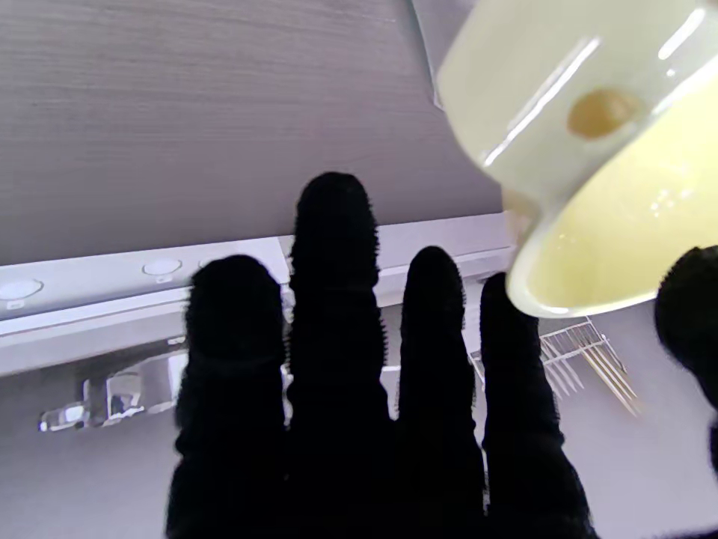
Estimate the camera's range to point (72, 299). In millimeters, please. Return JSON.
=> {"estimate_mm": 361}
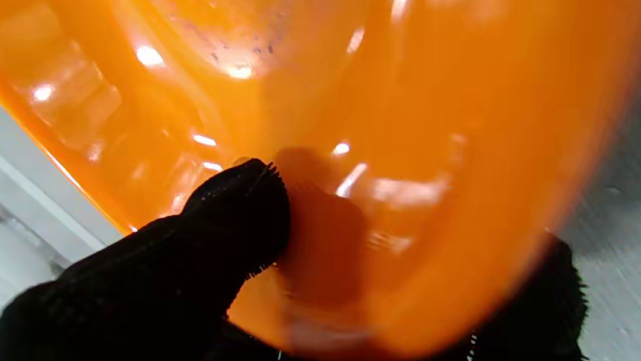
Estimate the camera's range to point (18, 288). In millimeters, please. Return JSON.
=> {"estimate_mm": 305}
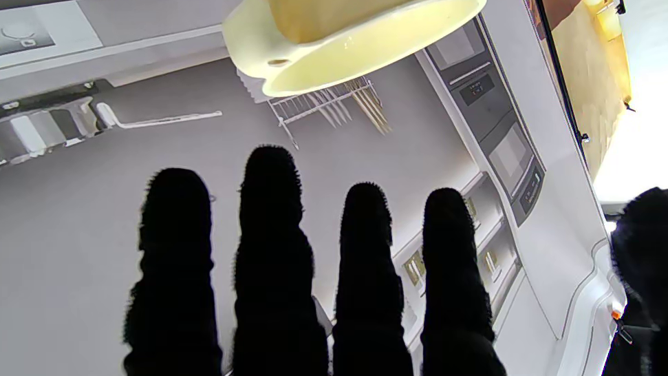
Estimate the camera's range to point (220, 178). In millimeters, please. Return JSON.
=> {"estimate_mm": 460}
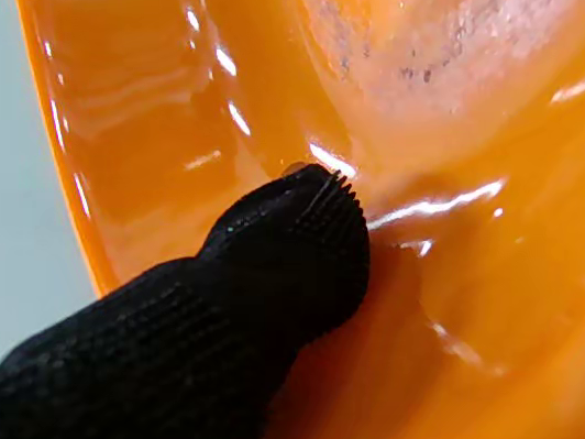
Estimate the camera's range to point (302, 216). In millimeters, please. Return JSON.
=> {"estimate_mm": 87}
